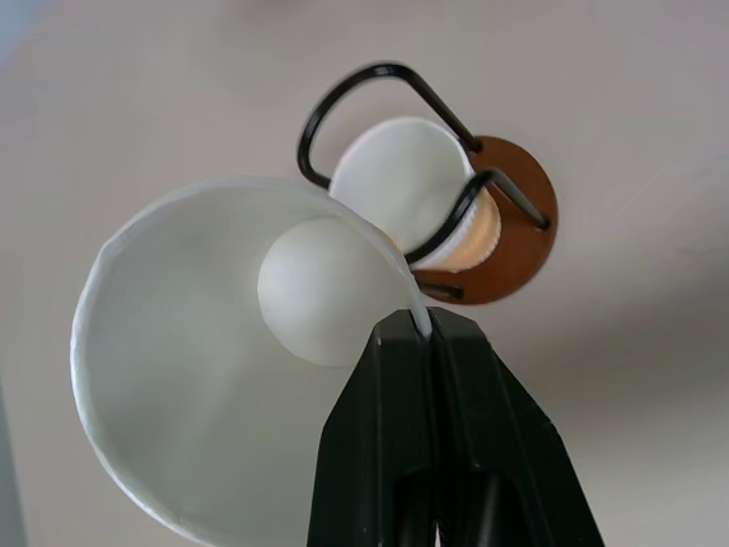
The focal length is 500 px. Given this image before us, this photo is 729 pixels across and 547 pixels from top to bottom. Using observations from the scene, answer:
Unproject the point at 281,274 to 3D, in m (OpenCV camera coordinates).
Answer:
(-0.024, 0.000, 0.148)

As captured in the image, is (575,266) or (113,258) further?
(575,266)

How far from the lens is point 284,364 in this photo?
0.496 ft

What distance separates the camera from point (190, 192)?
0.085 metres

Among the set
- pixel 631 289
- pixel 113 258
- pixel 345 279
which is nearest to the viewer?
pixel 113 258

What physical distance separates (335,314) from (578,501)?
0.313ft

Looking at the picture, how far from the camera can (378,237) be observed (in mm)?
96

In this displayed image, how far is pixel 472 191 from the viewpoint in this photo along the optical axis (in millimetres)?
188

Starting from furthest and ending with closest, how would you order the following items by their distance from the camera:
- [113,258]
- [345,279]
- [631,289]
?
[631,289], [345,279], [113,258]

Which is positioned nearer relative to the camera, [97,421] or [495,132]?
[97,421]

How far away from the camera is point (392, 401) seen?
0.066 meters

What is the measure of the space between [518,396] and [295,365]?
0.312 feet

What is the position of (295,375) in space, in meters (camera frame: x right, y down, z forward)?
(-0.021, 0.031, 0.149)

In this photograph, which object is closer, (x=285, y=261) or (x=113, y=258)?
(x=113, y=258)

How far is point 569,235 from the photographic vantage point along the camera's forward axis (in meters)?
0.277

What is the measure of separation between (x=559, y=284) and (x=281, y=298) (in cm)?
18.4

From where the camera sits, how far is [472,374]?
0.070 m

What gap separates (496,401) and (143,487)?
0.066 meters

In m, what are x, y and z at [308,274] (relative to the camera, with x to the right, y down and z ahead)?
(-0.016, 0.000, 0.146)

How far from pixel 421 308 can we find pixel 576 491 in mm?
37

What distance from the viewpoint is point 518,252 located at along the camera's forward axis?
0.280 meters

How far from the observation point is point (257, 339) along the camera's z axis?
5.92 inches
